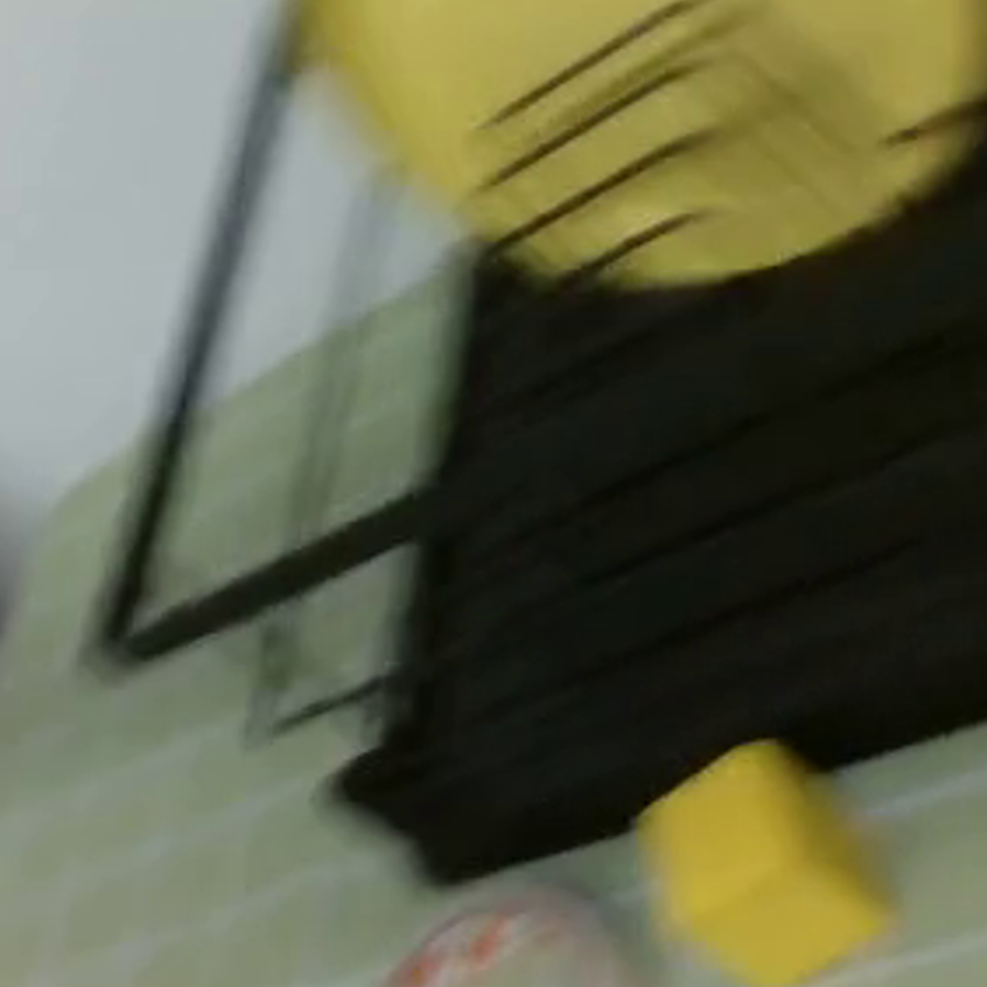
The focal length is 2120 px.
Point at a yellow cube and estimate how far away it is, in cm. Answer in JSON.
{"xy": [761, 862], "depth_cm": 47.6}
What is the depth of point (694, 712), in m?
0.529
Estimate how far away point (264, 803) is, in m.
0.668
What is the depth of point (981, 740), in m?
0.489
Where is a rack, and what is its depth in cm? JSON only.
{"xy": [974, 442], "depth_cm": 50.4}
